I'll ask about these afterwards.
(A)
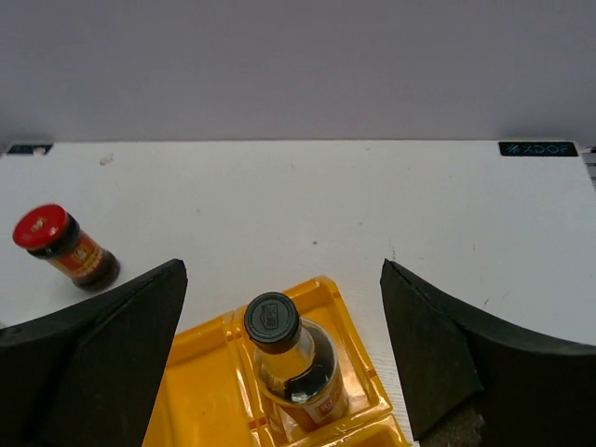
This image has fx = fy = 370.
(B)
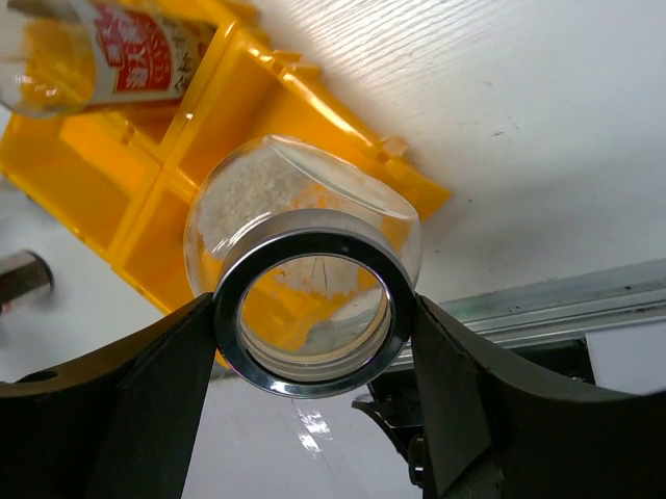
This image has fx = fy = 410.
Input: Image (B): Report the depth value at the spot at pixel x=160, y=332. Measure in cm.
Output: 9.9
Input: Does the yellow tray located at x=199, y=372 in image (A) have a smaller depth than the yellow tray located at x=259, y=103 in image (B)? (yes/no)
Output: no
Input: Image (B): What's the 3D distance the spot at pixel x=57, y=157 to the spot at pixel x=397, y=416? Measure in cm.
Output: 43.6
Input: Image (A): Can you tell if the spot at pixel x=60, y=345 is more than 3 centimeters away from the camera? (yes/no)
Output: yes
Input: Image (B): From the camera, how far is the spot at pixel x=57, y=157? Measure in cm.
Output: 40.2
